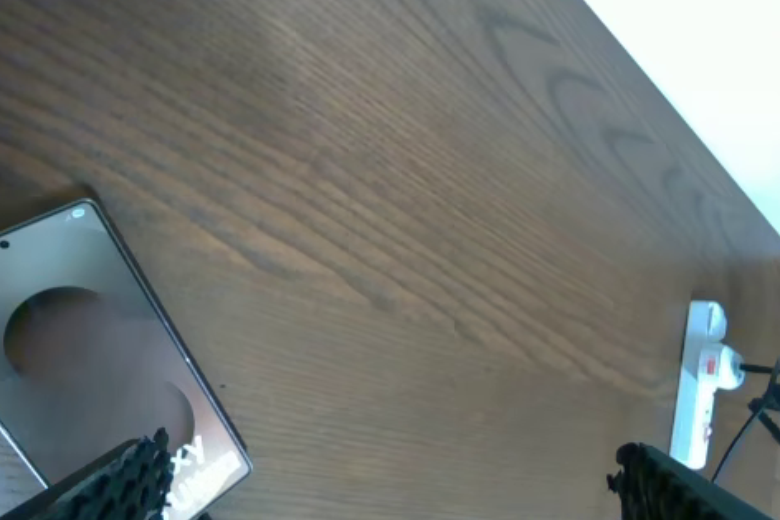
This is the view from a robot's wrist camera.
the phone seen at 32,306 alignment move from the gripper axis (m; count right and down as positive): (-0.158, 0.036)
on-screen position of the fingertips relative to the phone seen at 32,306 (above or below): below
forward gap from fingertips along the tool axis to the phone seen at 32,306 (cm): 12.8
